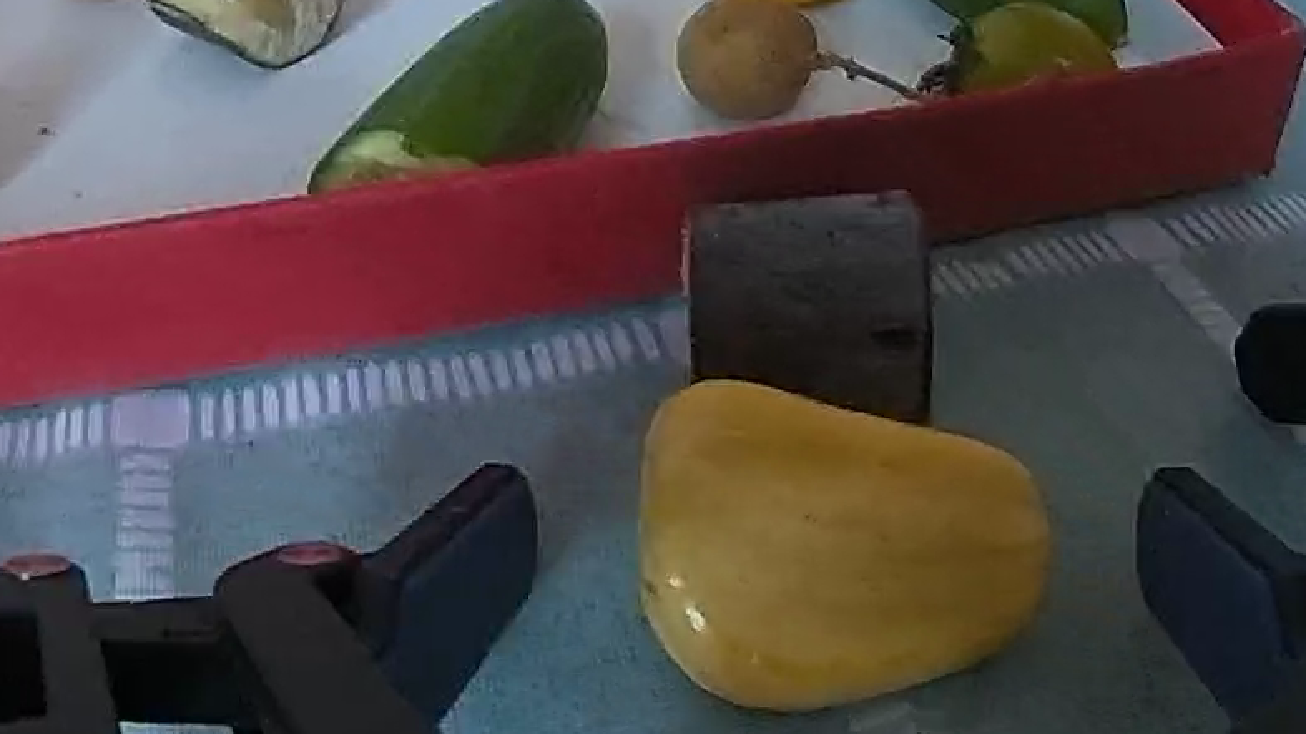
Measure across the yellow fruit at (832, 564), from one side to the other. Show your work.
Real span: about 3.7 cm
Edge pixels: (796, 710), (869, 417)
Span in the image = sqrt((869 - 796)^2 + (710 - 417)^2) = 302 px
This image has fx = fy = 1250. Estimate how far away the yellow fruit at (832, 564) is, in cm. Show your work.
Depth = focal length * real span / span in the image = 1250 * 3.7 / 302 = 15.3 cm
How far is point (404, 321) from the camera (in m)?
0.182
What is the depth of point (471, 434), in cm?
17.7
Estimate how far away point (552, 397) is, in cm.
18.6
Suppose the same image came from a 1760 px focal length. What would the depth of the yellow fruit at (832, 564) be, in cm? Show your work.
Depth = focal length * real span / span in the image = 1760 * 3.7 / 302 = 21.6 cm
